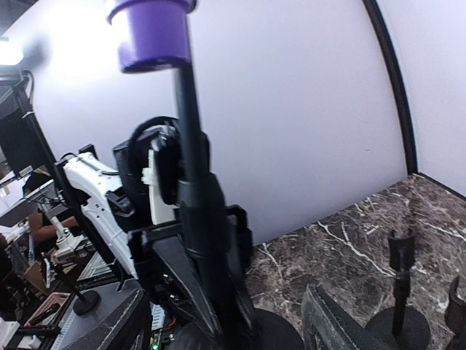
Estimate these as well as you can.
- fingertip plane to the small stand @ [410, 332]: 6cm
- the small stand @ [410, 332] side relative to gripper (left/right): right
